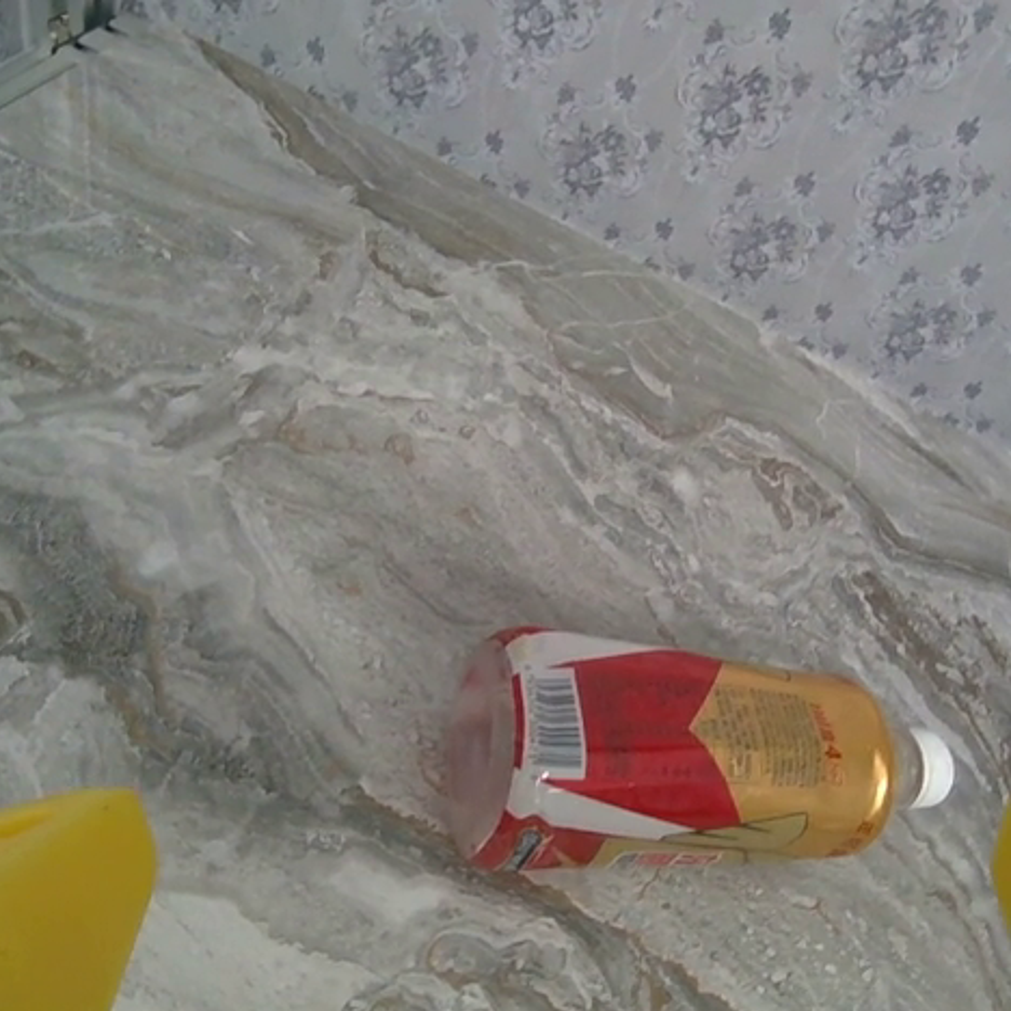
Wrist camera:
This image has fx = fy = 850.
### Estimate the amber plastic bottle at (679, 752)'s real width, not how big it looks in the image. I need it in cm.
Approx. 6.1 cm.

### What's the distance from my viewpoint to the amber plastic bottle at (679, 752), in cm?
Approx. 24.8 cm.

